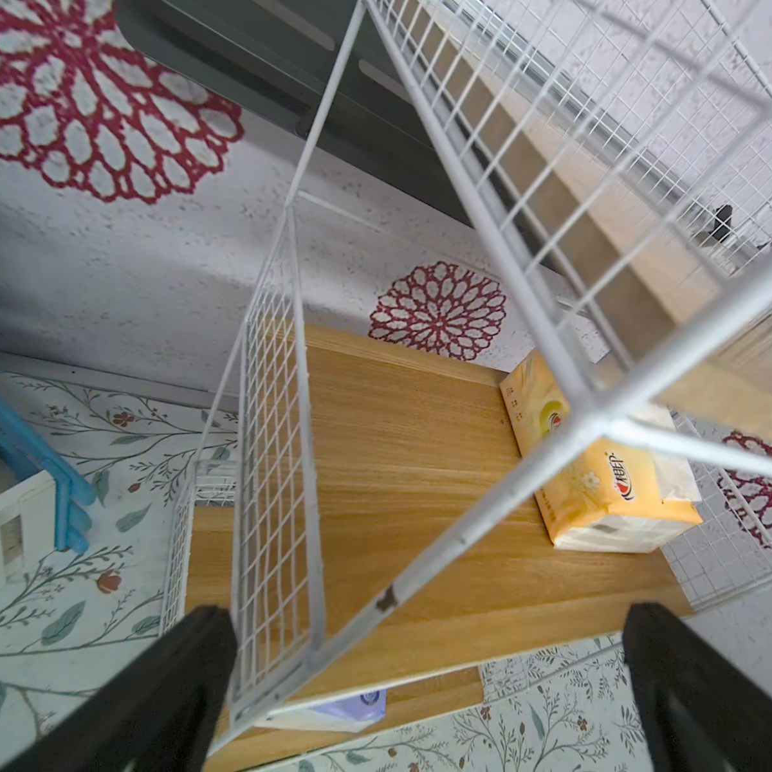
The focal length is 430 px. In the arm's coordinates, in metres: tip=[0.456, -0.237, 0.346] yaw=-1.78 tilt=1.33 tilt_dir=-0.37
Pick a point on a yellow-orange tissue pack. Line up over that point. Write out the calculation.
Yellow-orange tissue pack: at (618, 500)
Where the gripper would land: (292, 717)
Gap right in the image ≈ 0.144 m
Gap up in the image ≈ 0.099 m
Image right, in the arm's axes = (cos(yaw), sin(yaw)) = (cos(-1.78), sin(-1.78)) = (-0.208, -0.978)
Image up, in the arm's axes = (-sin(yaw), cos(yaw)) = (0.978, -0.208)
Move = gap right × image right + gap up × image up = 0.144 × (-0.208, -0.978) + 0.099 × (0.978, -0.208) = (0.067, -0.161) m
Goal = tip + move = (0.456, -0.237) + (0.067, -0.161) = (0.523, -0.398) m
Distance to move = √(0.067² + (-0.161)²) = 0.174 m
Lined up to begin with (within 0.02 m)? 0.174 ≥ 0.02, so no
